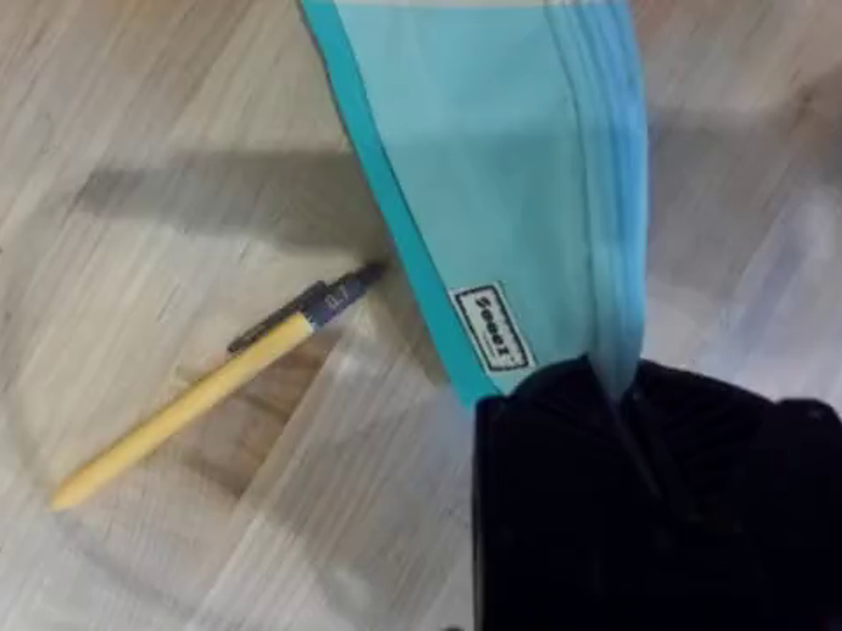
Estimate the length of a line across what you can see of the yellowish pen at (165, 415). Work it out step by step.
True size ~ 14.7 cm
Edge pixels: (51, 498), (378, 262)
Apparent size = sqrt((378 - 51)**2 + (498 - 262)**2) = 403 px
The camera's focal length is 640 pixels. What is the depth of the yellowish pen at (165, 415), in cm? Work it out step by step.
Distance from the camera = focal length * true size / apparent size = 640 * 14.7 / 403 = 23.3 cm
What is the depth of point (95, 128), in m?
0.228
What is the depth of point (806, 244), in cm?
29.1
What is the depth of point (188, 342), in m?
0.240
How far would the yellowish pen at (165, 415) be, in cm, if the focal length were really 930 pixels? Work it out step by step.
Distance from the camera = focal length * true size / apparent size = 930 * 14.7 / 403 = 33.9 cm
